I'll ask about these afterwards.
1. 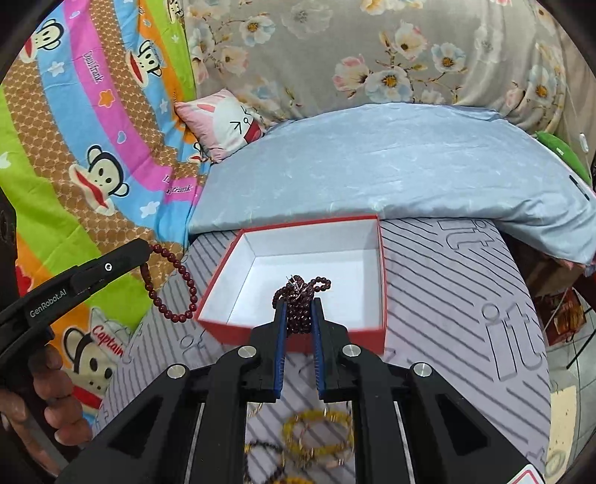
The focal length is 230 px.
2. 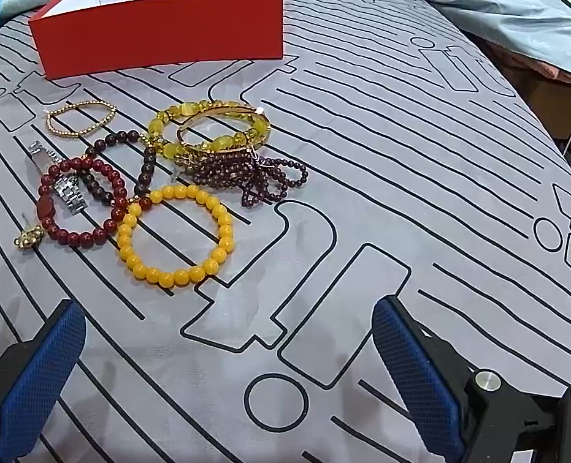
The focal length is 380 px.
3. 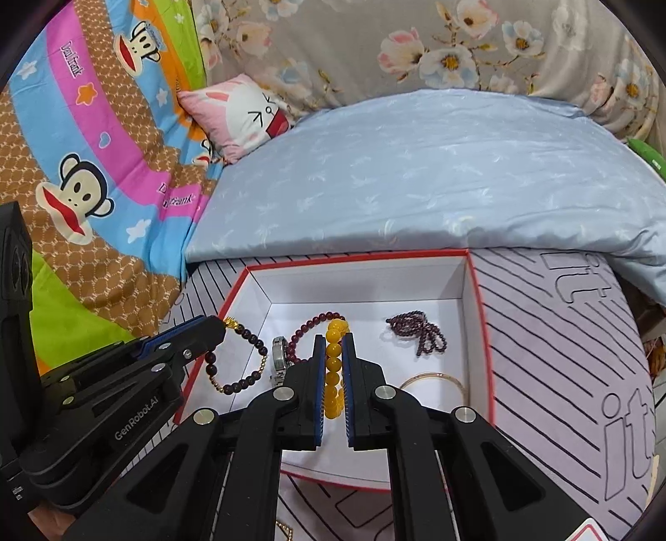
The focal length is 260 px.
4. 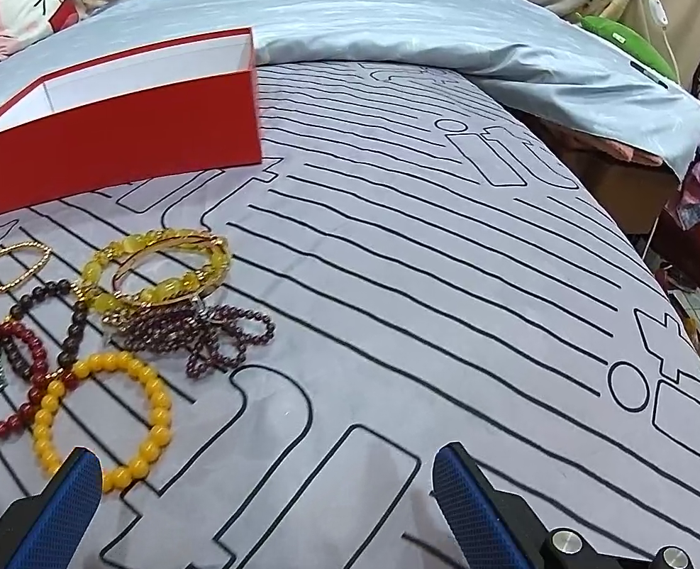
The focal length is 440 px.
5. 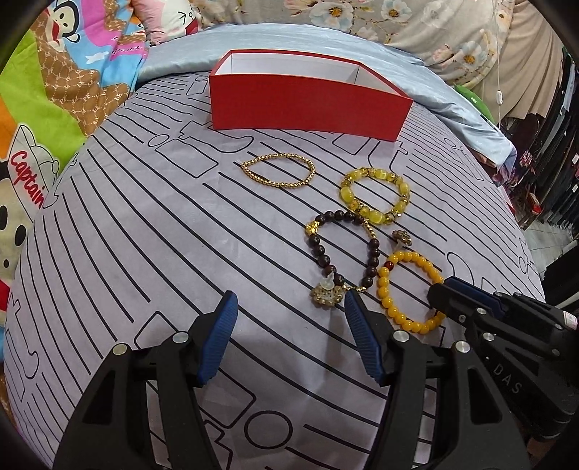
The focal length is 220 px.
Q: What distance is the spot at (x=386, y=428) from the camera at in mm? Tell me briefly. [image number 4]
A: Approximately 150 mm.
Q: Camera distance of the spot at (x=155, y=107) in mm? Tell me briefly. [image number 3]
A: 477 mm.
